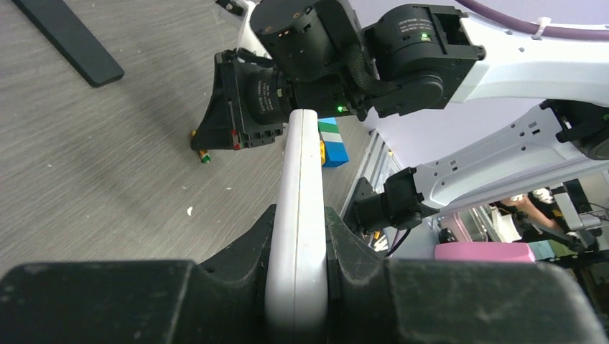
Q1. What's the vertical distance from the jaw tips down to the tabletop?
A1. The tips are 21.4 cm up.

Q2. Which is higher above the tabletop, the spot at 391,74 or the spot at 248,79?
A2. It's the spot at 391,74.

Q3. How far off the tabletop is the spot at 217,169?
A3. It's 0.0 cm up.

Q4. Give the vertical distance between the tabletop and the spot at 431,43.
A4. Its height is 27.9 cm.

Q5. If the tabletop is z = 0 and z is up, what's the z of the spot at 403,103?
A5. Its height is 24.1 cm.

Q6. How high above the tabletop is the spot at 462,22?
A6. Its height is 30.1 cm.

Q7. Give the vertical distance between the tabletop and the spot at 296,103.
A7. It's 15.9 cm up.

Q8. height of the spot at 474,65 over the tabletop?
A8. Its height is 29.6 cm.

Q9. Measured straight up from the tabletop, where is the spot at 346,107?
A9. Its height is 19.9 cm.

